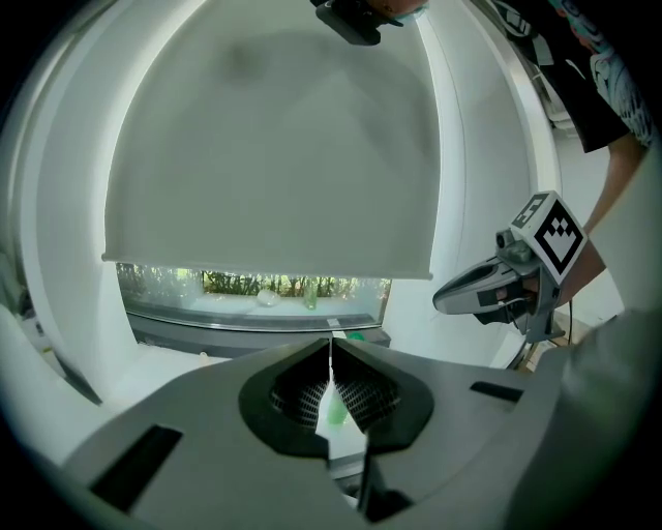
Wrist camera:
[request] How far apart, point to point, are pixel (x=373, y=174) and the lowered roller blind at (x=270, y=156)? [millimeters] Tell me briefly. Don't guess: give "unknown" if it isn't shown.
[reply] I'd say 187 mm.
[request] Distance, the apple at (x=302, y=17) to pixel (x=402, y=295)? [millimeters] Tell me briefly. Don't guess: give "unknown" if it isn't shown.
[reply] unknown
